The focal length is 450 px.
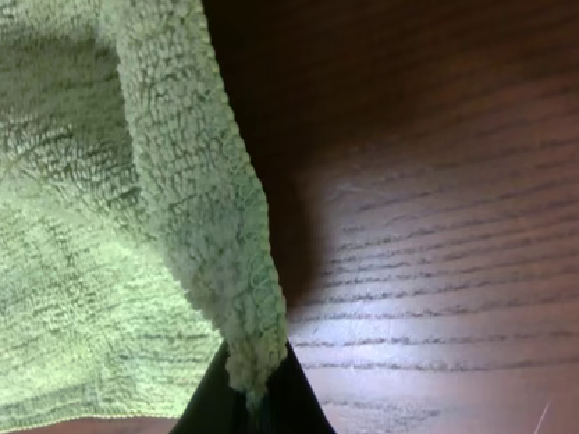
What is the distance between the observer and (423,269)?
132 millimetres

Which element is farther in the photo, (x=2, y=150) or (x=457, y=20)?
(x=2, y=150)

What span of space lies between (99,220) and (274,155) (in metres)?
0.06

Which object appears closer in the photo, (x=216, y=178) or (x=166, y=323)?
(x=216, y=178)

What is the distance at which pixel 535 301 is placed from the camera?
0.13 m

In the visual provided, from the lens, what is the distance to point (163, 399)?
0.16 metres

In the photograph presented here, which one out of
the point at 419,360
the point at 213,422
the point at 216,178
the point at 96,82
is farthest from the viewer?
the point at 419,360

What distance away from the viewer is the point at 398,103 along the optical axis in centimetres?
11.7

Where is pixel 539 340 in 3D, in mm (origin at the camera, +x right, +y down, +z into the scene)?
(70, 34, 133)

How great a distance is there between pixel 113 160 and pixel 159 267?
3.6cm

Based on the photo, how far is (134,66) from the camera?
9.5 centimetres

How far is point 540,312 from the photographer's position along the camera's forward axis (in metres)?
0.13

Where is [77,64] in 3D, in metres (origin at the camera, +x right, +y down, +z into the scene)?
(-0.060, -0.043, 0.122)

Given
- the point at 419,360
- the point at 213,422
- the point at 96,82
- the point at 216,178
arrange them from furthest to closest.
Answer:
the point at 419,360 > the point at 96,82 > the point at 216,178 > the point at 213,422

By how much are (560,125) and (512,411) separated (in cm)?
8.6

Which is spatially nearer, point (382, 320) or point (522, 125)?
point (522, 125)

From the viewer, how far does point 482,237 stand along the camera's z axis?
12.5 centimetres

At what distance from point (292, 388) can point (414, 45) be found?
8.4 centimetres

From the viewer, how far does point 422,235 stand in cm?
12.8

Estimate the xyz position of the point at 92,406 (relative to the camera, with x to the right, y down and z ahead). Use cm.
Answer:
(-7.7, 7.5, 17.2)

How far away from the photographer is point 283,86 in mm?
121

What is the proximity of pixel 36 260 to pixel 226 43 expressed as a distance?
102mm

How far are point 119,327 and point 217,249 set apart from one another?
0.267ft
